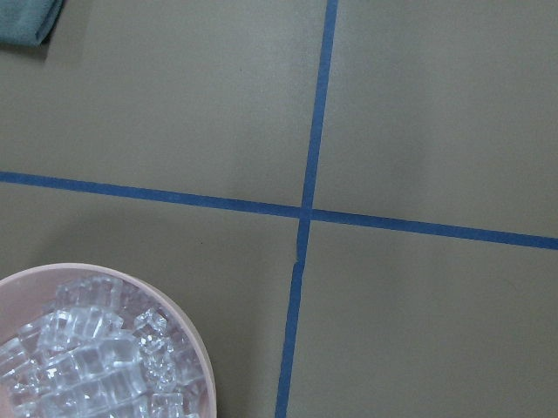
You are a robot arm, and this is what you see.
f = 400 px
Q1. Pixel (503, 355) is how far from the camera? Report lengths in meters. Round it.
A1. 0.35 m

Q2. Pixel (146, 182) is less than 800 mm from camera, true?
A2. Yep

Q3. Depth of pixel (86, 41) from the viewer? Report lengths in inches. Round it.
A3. 15 in

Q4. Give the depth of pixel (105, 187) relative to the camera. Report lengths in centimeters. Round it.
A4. 37 cm

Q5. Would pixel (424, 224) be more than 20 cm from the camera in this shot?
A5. Yep

